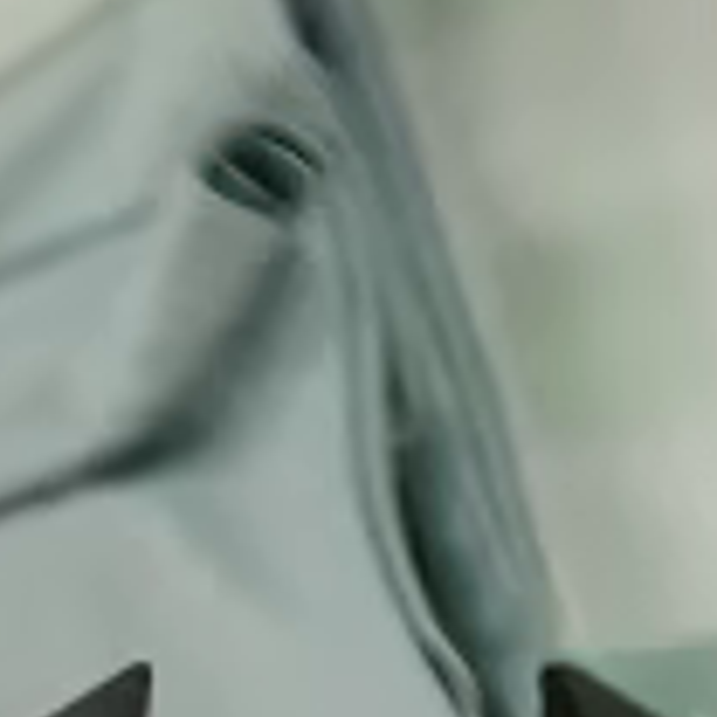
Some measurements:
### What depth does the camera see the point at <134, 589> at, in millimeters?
Roughly 370 millimeters

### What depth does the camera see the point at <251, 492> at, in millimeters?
Roughly 340 millimeters

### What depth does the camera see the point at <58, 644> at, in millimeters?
Roughly 391 millimeters

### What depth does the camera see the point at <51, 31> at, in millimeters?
Roughly 348 millimeters

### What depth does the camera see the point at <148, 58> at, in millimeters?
Roughly 332 millimeters

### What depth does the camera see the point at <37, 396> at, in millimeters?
Roughly 376 millimeters

